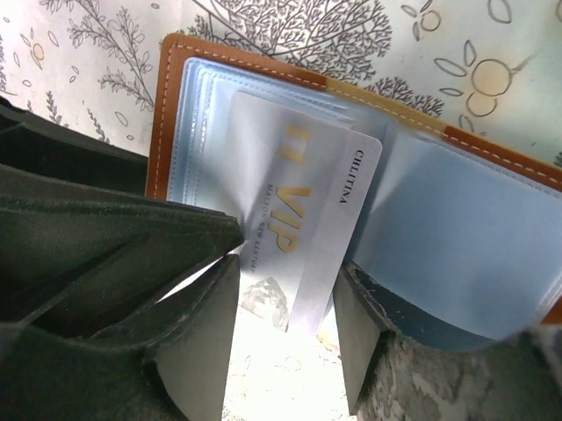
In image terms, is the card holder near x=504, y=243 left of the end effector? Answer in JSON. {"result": false}
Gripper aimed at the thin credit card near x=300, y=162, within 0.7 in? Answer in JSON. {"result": false}
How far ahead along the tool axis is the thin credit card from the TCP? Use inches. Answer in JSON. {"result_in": 0.4}
